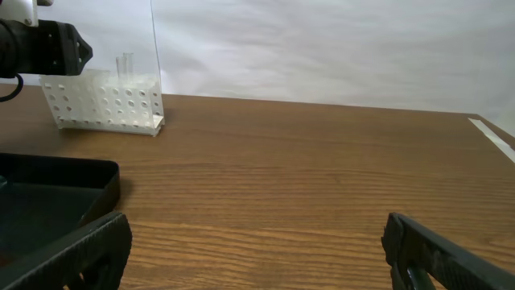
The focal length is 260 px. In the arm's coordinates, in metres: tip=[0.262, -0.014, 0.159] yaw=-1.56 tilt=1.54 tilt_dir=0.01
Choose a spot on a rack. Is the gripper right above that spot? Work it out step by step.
Rack: pixel (105, 100)
Going straight down, the gripper lands: below the image
Gap right in the image ≈ -0.255 m
Gap up in the image ≈ 0.345 m
Image right, in the arm's axes = (cos(yaw), sin(yaw)) = (cos(-1.56), sin(-1.56)) = (0.011, -1.000)
Image up, in the arm's axes = (-sin(yaw), cos(yaw)) = (1.000, 0.011)
Move = gap right × image right + gap up × image up = -0.255 × (0.011, -1.000) + 0.345 × (1.000, 0.011) = (0.342, 0.259) m
New position = tip + move = (0.262, -0.014) + (0.342, 0.259) = (0.604, 0.245) m
Length of the move = √(0.342² + 0.259²) = 0.429 m
Lined up (within 0.02 m)? 0.429 ≥ 0.02, so no
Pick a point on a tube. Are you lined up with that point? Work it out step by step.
Tube: pixel (125, 66)
Going straight down, the gripper lands: below the image
Gap right in the image ≈ -0.227 m
Gap up in the image ≈ 0.374 m
Image right, in the arm's axes = (cos(yaw), sin(yaw)) = (cos(-1.56), sin(-1.56)) = (0.011, -1.000)
Image up, in the arm's axes = (-sin(yaw), cos(yaw)) = (1.000, 0.011)
Move = gap right × image right + gap up × image up = -0.227 × (0.011, -1.000) + 0.374 × (1.000, 0.011) = (0.372, 0.231) m
New position = tip + move = (0.262, -0.014) + (0.372, 0.231) = (0.634, 0.217) m
Length of the move = √(0.372² + 0.231²) = 0.438 m
Lined up (within 0.02 m)? 0.438 ≥ 0.02, so no
